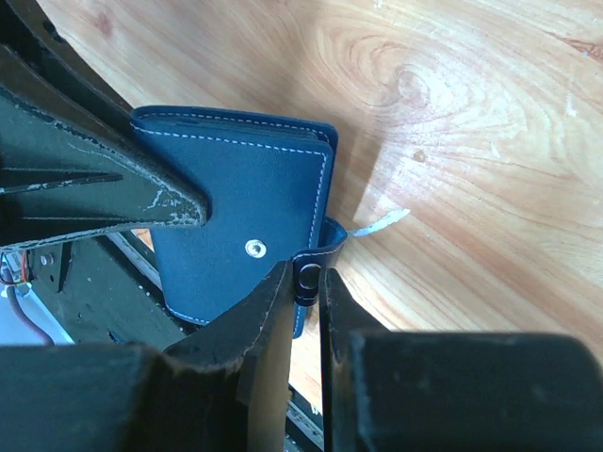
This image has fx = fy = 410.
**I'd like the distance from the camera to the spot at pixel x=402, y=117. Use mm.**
154 millimeters

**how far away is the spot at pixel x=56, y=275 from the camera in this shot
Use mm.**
352 millimeters

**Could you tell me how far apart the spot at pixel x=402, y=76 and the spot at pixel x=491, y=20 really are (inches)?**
1.4 inches

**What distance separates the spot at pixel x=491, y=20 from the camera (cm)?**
12.9 centimeters

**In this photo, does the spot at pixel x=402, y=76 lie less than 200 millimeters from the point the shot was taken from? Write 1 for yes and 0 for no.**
1

